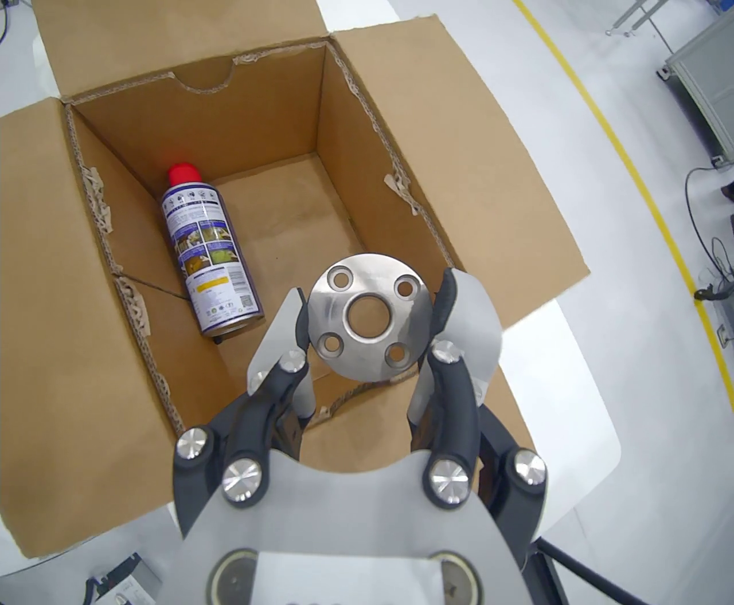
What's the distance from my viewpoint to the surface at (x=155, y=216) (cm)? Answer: ~30 centimetres.
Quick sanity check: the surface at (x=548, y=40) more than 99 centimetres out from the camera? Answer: Yes.
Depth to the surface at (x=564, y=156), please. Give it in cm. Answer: ~143 centimetres.
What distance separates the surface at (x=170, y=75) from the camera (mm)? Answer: ~207 millimetres.
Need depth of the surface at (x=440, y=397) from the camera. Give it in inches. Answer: ~3 inches.
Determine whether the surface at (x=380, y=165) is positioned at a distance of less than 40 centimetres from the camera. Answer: Yes.
